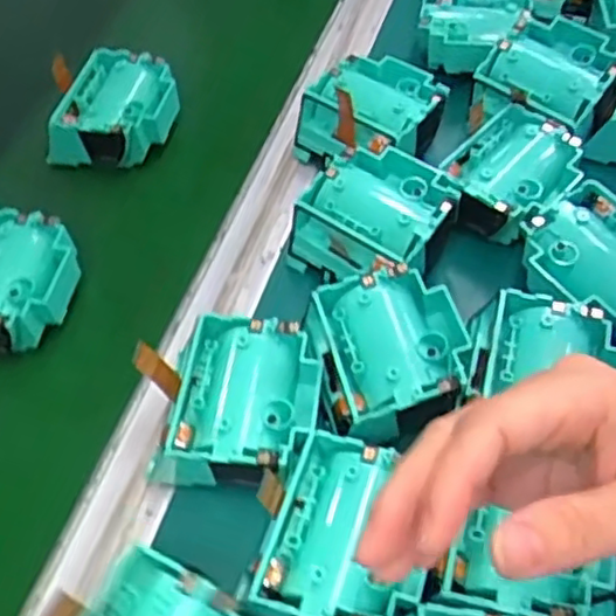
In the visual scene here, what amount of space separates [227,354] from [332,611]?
12.7 centimetres

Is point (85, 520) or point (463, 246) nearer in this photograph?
point (85, 520)

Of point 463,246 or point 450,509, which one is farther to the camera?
point 463,246

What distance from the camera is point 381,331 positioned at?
0.37 m

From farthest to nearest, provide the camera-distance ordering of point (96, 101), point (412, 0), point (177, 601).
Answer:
point (412, 0) → point (96, 101) → point (177, 601)

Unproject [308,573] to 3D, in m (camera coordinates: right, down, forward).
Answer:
(0.000, 0.104, 0.308)

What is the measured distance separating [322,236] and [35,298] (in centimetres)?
15.4

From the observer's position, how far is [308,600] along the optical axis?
304 mm

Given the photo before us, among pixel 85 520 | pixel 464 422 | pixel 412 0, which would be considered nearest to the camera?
pixel 464 422

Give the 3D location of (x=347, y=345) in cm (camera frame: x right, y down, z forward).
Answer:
(1.9, 1.8, 36.5)

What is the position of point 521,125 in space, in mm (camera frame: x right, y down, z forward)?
(125, -107, 435)

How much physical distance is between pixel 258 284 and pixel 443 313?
0.11 m

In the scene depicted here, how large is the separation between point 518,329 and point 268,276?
150 millimetres

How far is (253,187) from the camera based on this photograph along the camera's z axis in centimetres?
48.2

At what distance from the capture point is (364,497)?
319 millimetres

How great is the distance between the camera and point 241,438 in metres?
0.34

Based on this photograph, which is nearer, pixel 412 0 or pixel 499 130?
pixel 499 130

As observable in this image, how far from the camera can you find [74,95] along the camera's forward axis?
489 millimetres

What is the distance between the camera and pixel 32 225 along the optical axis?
16.95 inches

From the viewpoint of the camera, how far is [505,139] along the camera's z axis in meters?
0.43

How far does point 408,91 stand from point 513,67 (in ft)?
0.22

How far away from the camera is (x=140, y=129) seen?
0.47 meters

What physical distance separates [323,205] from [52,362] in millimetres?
179
